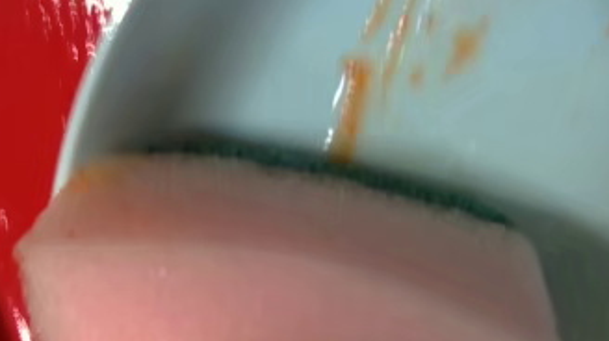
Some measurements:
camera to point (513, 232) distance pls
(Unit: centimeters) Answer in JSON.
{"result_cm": 8.4}

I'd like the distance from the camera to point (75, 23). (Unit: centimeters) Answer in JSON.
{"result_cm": 9.0}

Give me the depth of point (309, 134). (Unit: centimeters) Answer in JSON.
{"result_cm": 8.6}

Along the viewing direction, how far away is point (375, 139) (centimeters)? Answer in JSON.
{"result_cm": 8.4}

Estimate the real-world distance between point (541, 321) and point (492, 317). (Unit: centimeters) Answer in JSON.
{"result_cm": 0.8}

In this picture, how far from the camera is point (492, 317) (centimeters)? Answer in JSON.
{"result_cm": 7.4}

